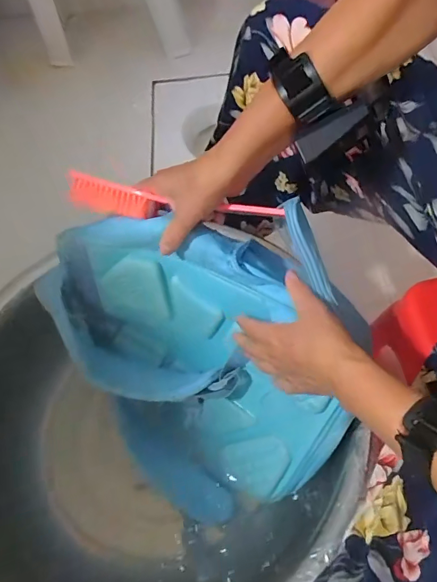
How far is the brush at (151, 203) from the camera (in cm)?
42.7
